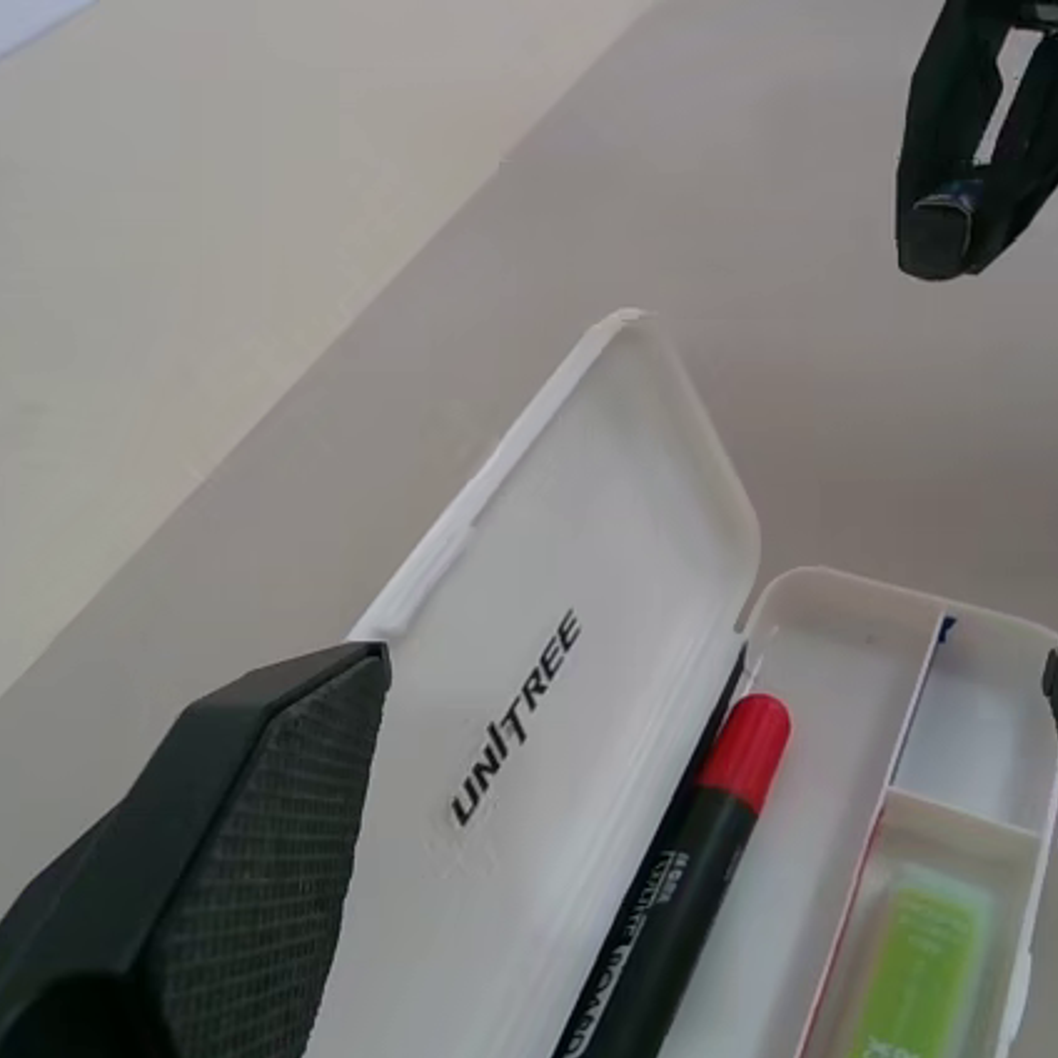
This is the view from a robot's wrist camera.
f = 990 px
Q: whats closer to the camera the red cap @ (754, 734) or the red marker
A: The red marker.
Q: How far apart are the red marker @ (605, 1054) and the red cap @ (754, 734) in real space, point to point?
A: 83 millimeters.
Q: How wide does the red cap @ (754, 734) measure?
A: 16 millimeters.
